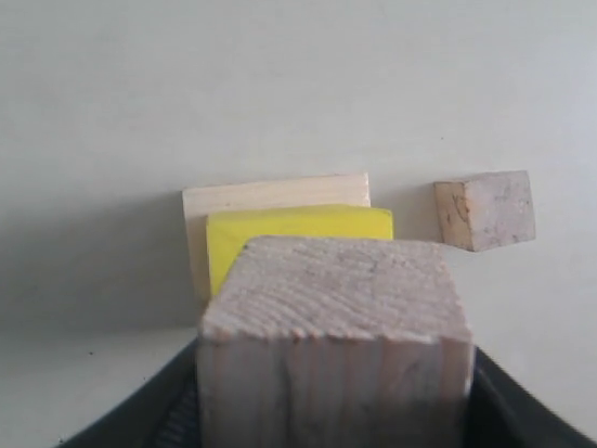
To place the large block near 334,363 at the yellow cube near 229,228, the robot would have to move it horizontally to the left in the image.
the large block near 334,363 is the destination; in depth from the camera, the yellow cube near 229,228 goes closer
toward the large block near 334,363, the camera-relative depth direction for the smallest cube near 483,208: closer
If the smallest cube near 483,208 were picked up and set down at the yellow cube near 229,228, it would have traveled across the image to the left.
the on-screen vertical direction for getting the large block near 334,363 to the smallest cube near 483,208 is up
